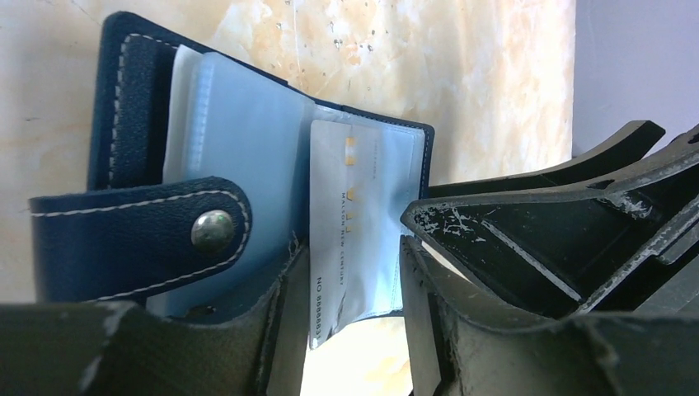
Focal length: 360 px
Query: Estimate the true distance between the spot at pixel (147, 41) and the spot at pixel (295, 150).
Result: ~5.1 centimetres
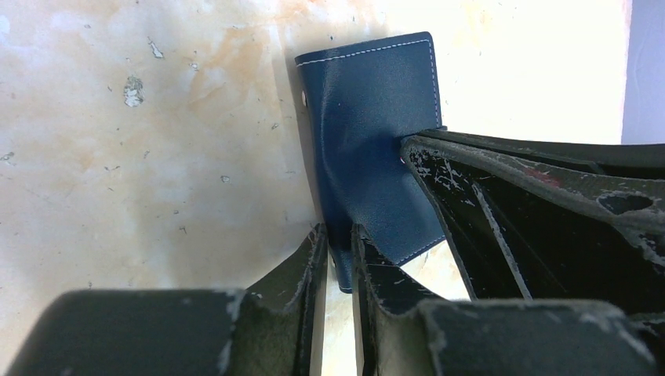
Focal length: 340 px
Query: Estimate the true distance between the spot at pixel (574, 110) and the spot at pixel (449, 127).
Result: ~22.3 centimetres
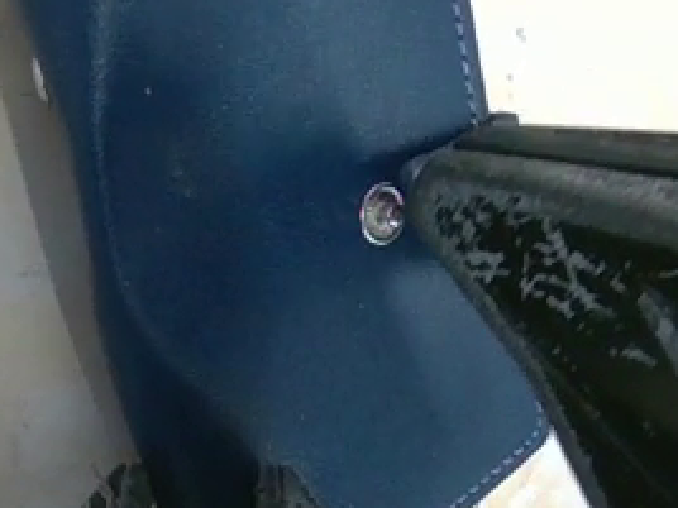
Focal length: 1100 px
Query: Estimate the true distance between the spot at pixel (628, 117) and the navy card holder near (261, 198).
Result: ~12.5 centimetres
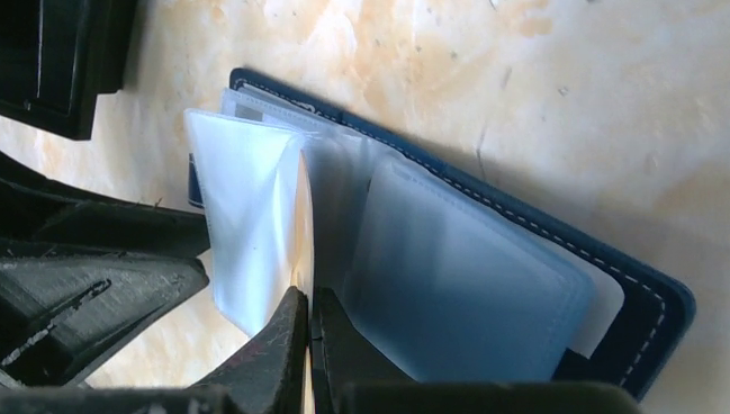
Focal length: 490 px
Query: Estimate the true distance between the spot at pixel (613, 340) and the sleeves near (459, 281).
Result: ~3.5 centimetres
